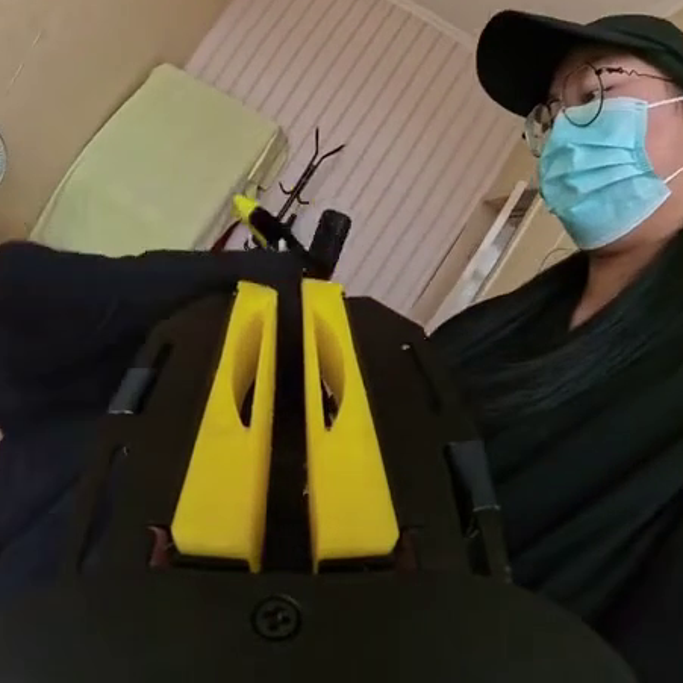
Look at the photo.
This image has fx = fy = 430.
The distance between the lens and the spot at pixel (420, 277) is 2.86 m.
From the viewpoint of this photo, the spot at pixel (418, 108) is 2.68 m away.
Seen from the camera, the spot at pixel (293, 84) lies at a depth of 2.61 m.
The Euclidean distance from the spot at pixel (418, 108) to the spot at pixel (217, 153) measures 1.44 m.
